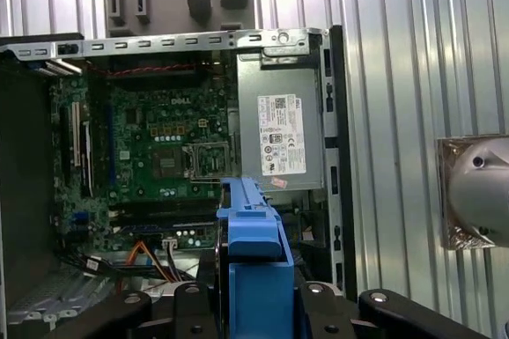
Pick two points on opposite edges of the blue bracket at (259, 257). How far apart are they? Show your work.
Real size ≈ 2.1 cm
Edge pixels: (230, 261), (290, 254)
Size in the image = √((290 - 230)² + (261 - 254)²) = 60 px
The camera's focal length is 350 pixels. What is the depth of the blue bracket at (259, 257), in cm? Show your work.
Distance from the camera = focal length × real size / size in the image = 350 × 2.1 / 60 = 12.2 cm
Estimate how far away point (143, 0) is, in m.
0.473
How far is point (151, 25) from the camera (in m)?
0.493
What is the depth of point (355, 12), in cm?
51.0
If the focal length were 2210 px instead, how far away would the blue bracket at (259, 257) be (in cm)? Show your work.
Distance from the camera = focal length × real size / size in the image = 2210 × 2.1 / 60 = 77.3 cm
